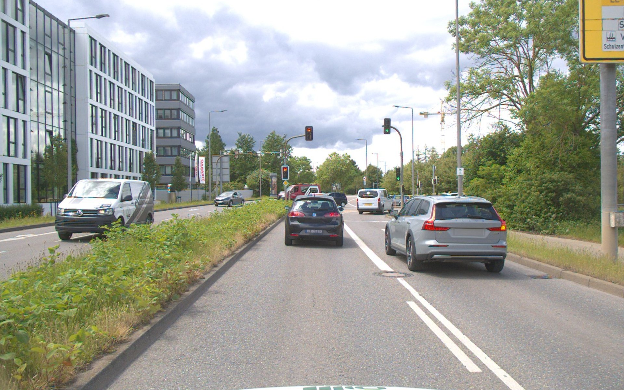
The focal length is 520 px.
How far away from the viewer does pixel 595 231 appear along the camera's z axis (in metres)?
23.5

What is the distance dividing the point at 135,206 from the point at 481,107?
21003mm

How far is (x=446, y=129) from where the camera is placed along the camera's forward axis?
2770cm

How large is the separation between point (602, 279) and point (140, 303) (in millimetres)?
7425

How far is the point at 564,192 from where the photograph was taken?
84.0 ft

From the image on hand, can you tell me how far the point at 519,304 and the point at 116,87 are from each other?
212ft

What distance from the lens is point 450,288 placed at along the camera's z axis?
28.5 ft

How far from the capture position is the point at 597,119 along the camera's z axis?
30.0m

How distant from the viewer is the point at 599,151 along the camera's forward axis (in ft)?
91.1

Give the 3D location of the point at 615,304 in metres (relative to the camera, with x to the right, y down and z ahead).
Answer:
(4.22, 1.52, 7.43)

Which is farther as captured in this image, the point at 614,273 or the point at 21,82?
the point at 21,82

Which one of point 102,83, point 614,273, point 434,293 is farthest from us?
point 102,83

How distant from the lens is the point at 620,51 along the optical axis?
10711 millimetres

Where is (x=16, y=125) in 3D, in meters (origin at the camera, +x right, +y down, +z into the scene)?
(-24.25, -5.12, 42.36)

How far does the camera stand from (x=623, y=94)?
81.0 feet

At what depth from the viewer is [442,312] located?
6.93 m

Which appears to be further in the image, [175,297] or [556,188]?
[556,188]

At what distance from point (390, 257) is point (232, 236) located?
415 cm

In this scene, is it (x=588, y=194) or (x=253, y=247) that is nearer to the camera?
(x=253, y=247)

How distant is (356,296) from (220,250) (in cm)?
405

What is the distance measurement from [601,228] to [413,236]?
63.8 feet

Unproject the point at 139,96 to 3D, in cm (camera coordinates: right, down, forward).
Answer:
(-2475, -1265, 7311)

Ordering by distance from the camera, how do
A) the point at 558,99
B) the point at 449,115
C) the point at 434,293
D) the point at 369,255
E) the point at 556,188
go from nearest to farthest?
the point at 434,293 → the point at 369,255 → the point at 556,188 → the point at 558,99 → the point at 449,115
